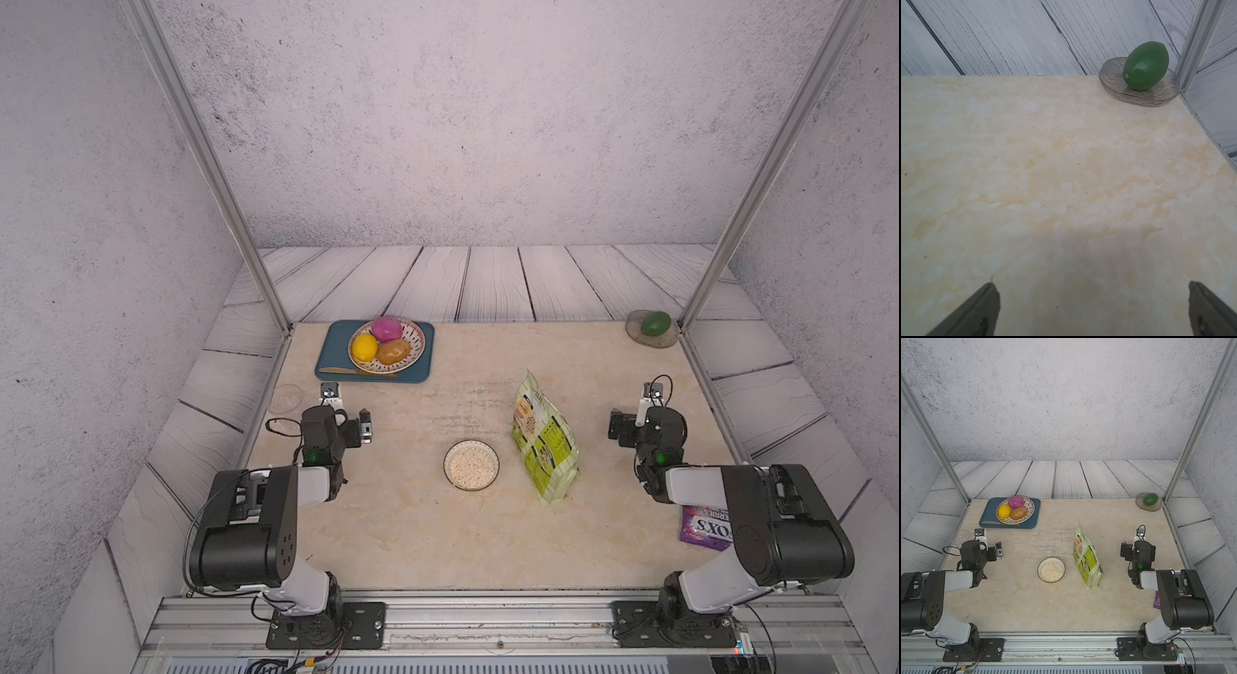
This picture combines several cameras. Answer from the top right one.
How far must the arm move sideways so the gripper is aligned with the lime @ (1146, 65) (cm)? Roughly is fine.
Right: 7 centimetres.
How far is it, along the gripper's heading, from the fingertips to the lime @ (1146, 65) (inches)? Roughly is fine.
~11 inches.
